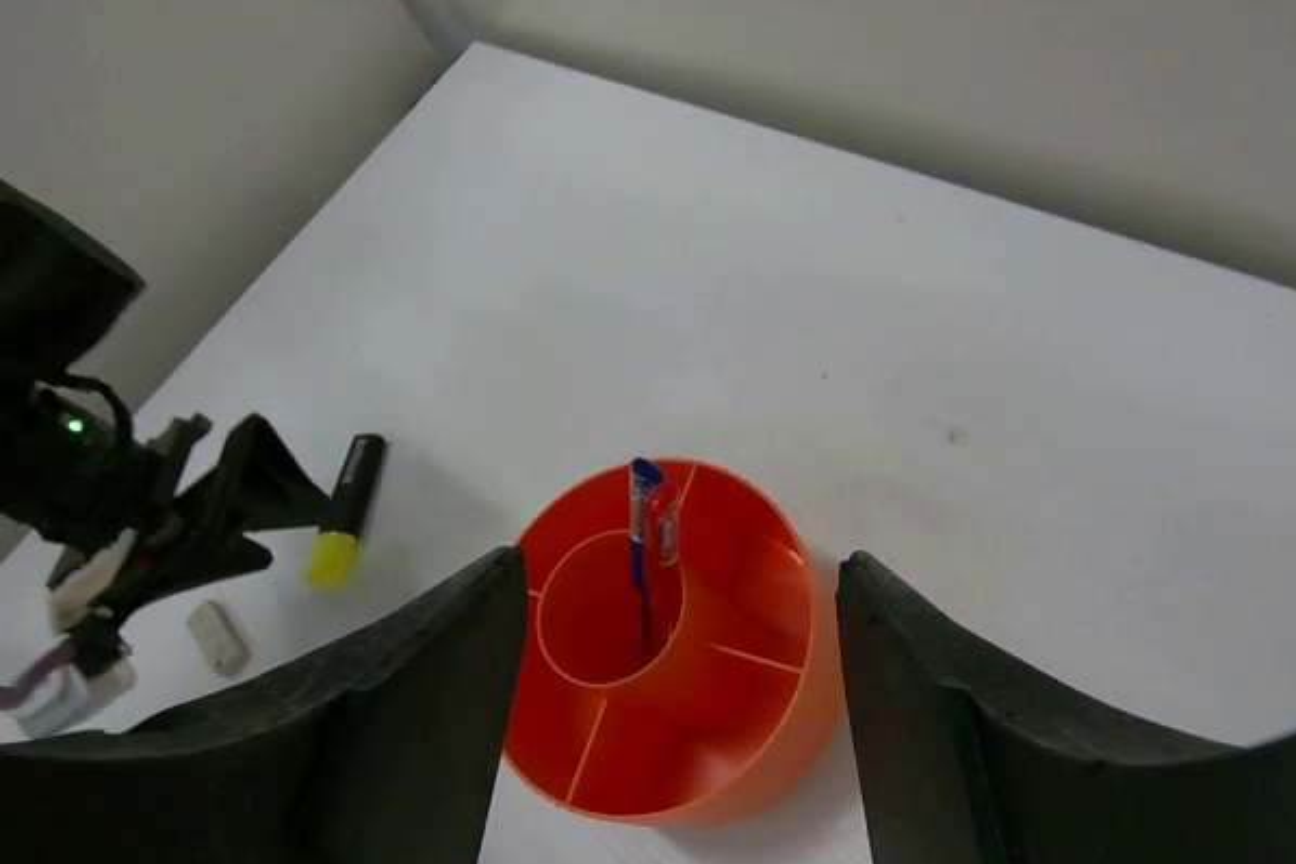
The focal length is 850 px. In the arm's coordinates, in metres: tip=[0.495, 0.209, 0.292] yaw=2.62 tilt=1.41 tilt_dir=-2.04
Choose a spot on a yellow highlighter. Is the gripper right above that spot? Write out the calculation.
Yellow highlighter: at (339, 535)
Where the gripper would land: (901, 797)
Error right in the picture ≈ -0.328 m
Error up in the picture ≈ 0.166 m
Picture right, in the arm's axes = (cos(yaw), sin(yaw)) = (cos(2.62), sin(2.62)) = (-0.867, 0.498)
Picture up, in the arm's axes = (-sin(yaw), cos(yaw)) = (-0.498, -0.867)
Move = error right * picture right + error up * picture up = -0.328 * (-0.867, 0.498) + 0.166 * (-0.498, -0.867) = (0.202, -0.307) m
Goal = tip + move = (0.495, 0.209) + (0.202, -0.307) = (0.697, -0.098) m
Length of the move = sqrt(0.202^2 + (-0.307)^2) = 0.367 m
Lined up (within 0.02 m)? 0.367 >= 0.02, so no
